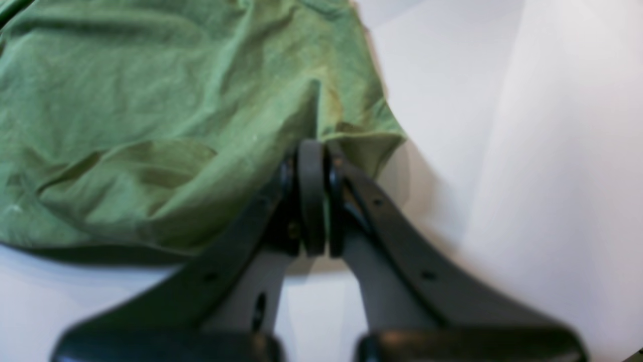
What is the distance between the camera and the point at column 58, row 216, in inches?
6.1 inches.

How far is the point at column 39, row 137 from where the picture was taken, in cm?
17.0 centimetres.

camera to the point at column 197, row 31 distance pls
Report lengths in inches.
7.6 inches.

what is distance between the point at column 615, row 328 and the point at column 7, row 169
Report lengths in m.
0.405 metres.

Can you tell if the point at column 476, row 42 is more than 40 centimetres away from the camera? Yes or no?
No.

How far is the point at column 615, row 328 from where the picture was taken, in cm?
18.5 centimetres.

